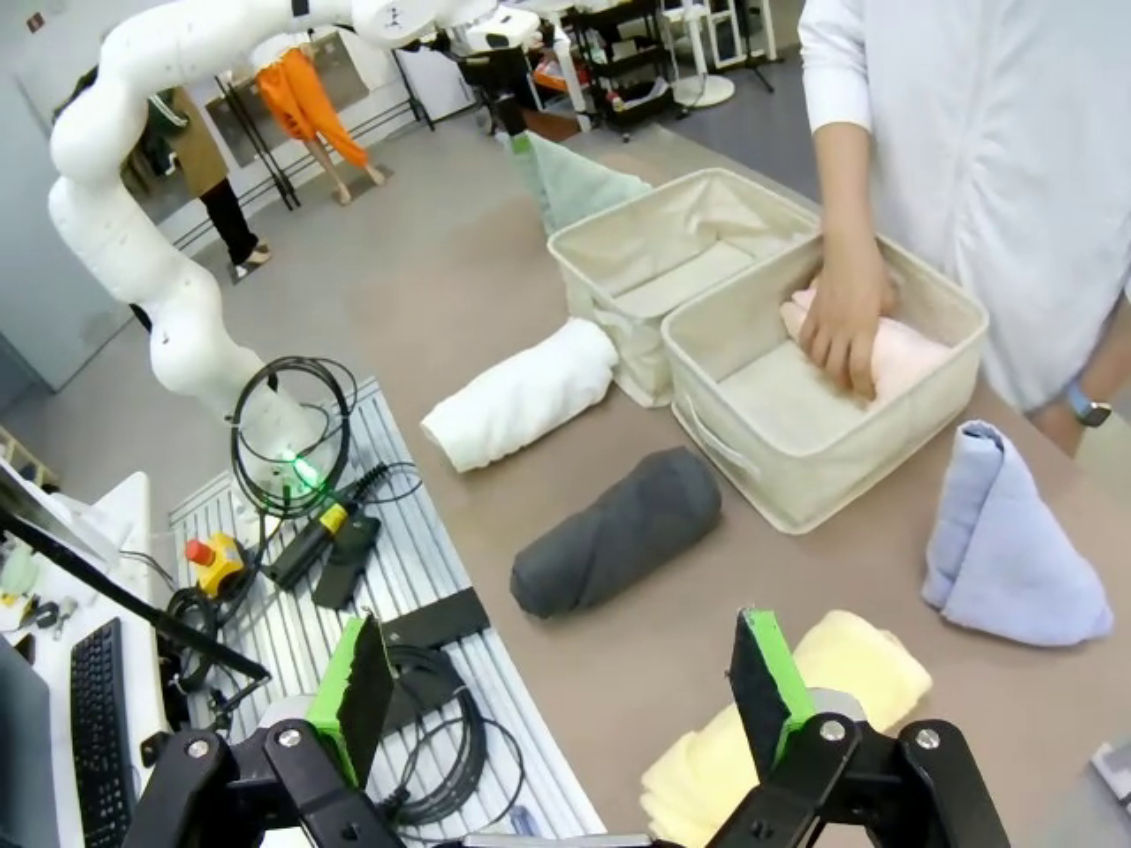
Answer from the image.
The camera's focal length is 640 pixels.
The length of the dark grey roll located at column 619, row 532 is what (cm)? 21.5
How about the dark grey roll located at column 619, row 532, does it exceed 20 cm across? Nope
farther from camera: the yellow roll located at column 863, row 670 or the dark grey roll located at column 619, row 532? dark grey roll
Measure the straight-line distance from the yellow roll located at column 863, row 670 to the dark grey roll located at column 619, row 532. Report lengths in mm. 243
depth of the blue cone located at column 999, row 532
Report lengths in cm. 41.1
